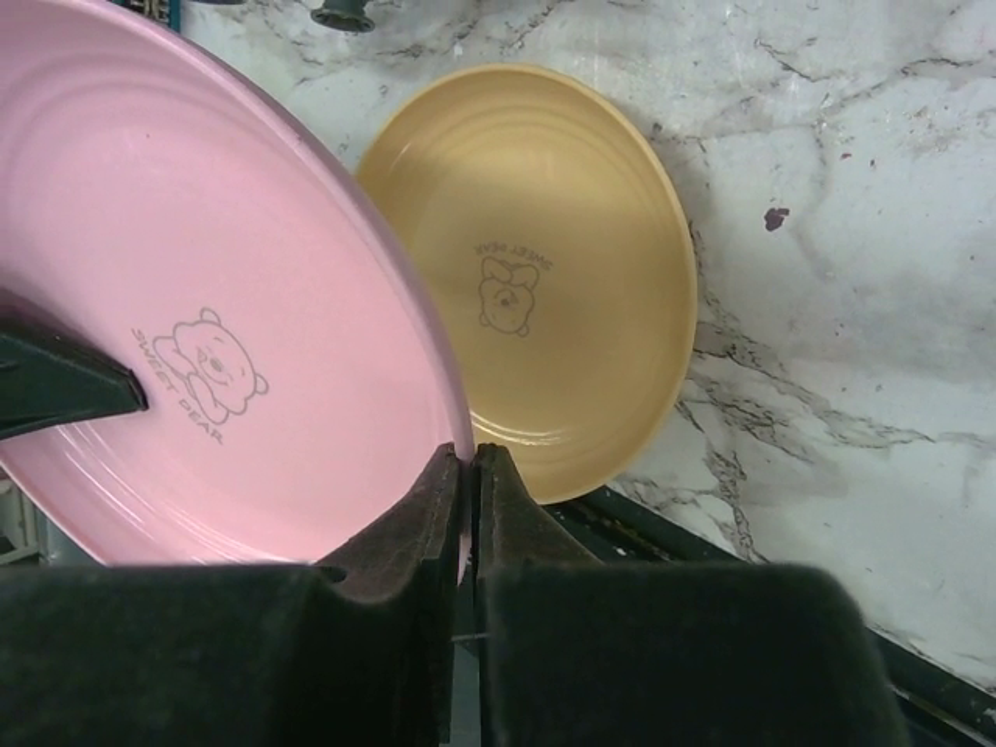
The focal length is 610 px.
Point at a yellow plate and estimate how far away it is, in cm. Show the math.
Position in the image: (531, 203)
Edges: (465, 72), (638, 453)
Size in the image = sqrt((638 - 465)^2 + (453 - 72)^2) = 418 px
Real size ≈ 18.0 cm
Depth = focal length * real size / size in the image = 610 * 18.0 / 418 = 26.3 cm
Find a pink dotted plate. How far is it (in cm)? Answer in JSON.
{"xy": [181, 226], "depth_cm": 17.0}
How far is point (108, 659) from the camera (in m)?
0.031
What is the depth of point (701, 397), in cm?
26.2
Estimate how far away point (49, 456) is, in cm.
22.7
